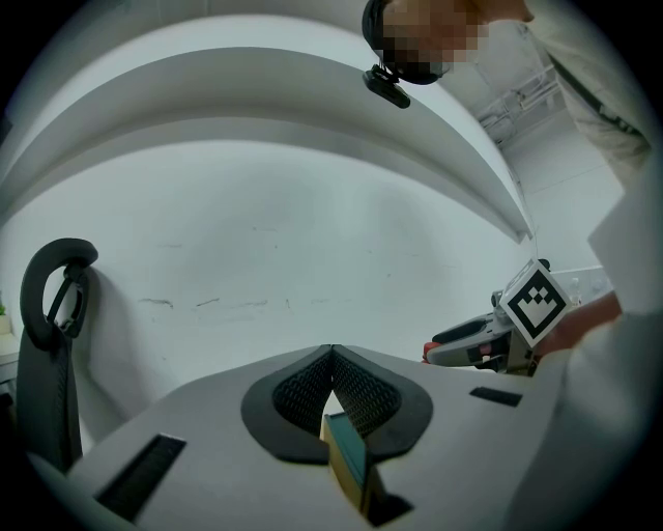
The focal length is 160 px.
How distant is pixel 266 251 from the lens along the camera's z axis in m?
0.256

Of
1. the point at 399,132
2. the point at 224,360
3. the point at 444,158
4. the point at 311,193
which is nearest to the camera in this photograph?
the point at 224,360

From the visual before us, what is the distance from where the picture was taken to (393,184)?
15.04 inches

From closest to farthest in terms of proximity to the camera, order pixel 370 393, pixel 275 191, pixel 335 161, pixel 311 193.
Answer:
pixel 370 393
pixel 275 191
pixel 311 193
pixel 335 161

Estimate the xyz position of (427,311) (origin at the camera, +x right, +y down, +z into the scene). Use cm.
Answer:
(25.4, 12.1, 37.2)

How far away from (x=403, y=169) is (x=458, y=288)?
42.8cm

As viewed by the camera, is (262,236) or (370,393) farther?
(262,236)

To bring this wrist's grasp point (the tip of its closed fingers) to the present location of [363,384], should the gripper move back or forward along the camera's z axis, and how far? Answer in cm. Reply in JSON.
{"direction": "back", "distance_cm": 4.3}

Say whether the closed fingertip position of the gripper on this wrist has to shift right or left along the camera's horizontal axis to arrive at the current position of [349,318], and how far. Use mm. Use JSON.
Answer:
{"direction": "right", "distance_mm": 26}

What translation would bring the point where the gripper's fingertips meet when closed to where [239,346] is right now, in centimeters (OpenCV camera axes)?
(-16.1, 8.0, 11.0)

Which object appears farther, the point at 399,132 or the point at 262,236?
the point at 399,132

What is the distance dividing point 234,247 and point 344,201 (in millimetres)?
233

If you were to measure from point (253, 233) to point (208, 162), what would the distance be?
0.188 m

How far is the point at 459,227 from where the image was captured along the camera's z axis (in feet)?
1.614

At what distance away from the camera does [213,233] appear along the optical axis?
0.227 metres

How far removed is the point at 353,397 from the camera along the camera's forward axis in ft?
0.238

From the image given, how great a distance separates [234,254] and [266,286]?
0.077 m

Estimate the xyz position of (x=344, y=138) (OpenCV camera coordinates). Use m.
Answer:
(0.032, -0.338, 0.345)

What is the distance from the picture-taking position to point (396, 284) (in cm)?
34.2

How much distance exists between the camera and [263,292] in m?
0.246

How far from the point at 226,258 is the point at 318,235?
0.168 metres

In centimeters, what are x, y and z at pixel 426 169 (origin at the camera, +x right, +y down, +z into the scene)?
(33.8, -34.8, 46.0)

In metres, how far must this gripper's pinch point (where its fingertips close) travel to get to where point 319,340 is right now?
0.180

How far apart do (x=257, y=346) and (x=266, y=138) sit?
421 mm

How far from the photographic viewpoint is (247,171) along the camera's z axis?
255mm

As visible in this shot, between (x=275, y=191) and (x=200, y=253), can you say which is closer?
(x=200, y=253)

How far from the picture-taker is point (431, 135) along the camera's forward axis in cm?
38.0
